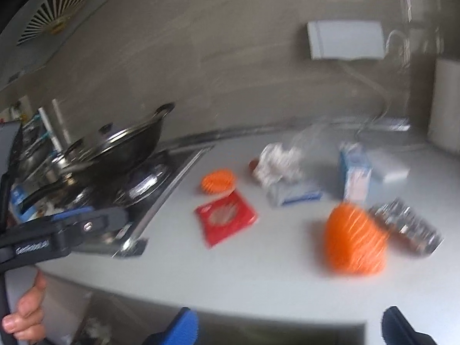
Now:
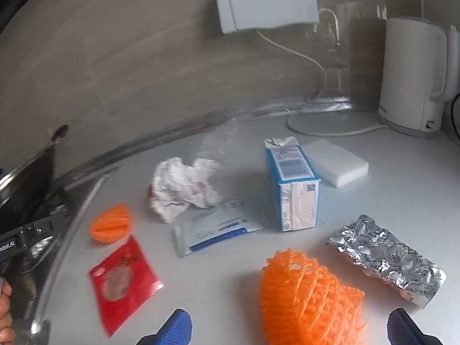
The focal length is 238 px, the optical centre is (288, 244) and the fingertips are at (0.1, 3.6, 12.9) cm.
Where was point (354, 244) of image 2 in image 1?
[388, 213]
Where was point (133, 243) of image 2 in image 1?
[237, 194]
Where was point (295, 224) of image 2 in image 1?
[353, 196]
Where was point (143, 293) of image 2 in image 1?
[243, 223]
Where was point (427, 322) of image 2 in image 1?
[427, 266]
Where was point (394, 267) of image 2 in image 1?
[411, 229]
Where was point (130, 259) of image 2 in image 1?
[235, 203]
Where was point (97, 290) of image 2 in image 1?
[203, 220]
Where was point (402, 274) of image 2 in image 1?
[415, 234]
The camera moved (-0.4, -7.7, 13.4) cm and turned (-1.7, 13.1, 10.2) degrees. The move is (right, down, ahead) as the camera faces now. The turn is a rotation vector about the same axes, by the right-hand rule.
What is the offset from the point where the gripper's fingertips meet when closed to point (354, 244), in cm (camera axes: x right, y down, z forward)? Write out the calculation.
Match in image 1: (388, 213)
Lens distortion: too large to triangulate
Estimated depth ≈ 23.2 cm
Right of the camera ≈ 6.6 cm
Down from the camera ≈ 0.0 cm
Offset = (right, down, depth) - fingertips = (6.6, 0.0, 23.2) - (0.1, 3.6, 12.9) = (6.5, -3.6, 10.3) cm
Would closing now pinch that exact spot? no
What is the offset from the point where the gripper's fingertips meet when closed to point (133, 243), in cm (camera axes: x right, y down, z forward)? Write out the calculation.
Match in image 1: (237, 194)
Lens distortion: noticeable, but triangulation still works here
Without the rotation = (237, 194) rotated by (1.7, -13.1, -10.2) degrees = (166, 198)
Shift in y = 198 - 243 = -45 px
Pixels from centre = 198 - 244 = -46 px
Depth = (focal length · move down - pixels from centre · move ahead) / shift = (238 · (-7.7) - (-46) · 13.4) / (-45) = (-1832.6 - (-616.4)) / (-45) = -1216.2 / (-45) = 27.0 cm
Right of the camera ≈ -20.8 cm
Down from the camera ≈ -0.1 cm
Offset = (right, down, depth) - fingertips = (-20.8, -0.1, 27.0) - (0.1, 3.6, 12.9) = (-20.9, -3.7, 14.1) cm
Would closing now pinch that exact spot? no
